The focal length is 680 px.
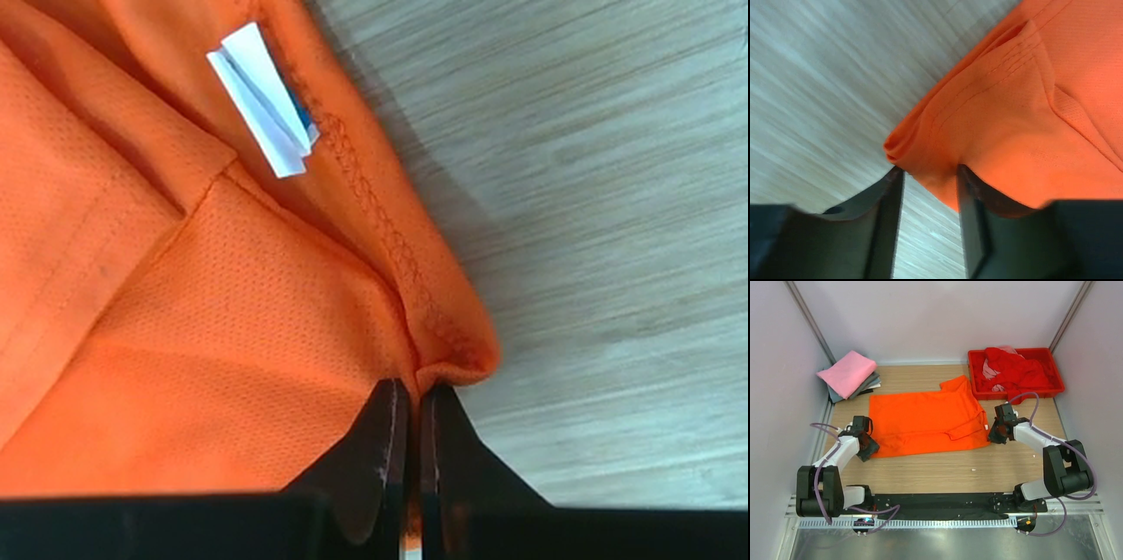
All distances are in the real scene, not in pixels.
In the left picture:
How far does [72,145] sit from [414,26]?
73 mm

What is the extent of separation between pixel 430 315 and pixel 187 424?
74 millimetres

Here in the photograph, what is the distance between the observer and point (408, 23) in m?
0.126

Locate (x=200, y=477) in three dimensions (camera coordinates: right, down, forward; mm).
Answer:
(-46, 53, 182)

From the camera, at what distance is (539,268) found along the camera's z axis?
0.139 metres

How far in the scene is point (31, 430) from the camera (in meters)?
0.204

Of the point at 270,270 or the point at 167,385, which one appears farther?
the point at 167,385

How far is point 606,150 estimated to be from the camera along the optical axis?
0.124 m

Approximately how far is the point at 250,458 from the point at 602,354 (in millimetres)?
89

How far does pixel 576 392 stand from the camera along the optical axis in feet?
0.487

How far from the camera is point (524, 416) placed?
155mm

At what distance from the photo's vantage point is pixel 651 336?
137 mm

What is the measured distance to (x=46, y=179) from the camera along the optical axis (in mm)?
150

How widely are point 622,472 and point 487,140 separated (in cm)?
8.4

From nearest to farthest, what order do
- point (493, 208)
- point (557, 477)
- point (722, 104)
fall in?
point (722, 104) → point (493, 208) → point (557, 477)

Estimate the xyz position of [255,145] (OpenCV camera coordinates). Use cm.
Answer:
(-2.4, -2.8, 14.4)

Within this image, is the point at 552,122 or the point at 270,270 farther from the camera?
the point at 270,270

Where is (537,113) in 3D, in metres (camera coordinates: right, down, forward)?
(0.030, -0.031, 0.125)

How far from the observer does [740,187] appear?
4.69 inches

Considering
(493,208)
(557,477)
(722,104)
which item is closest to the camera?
(722,104)

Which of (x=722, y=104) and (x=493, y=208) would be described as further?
(x=493, y=208)

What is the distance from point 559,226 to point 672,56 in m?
0.037

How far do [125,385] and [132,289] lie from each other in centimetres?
3.2
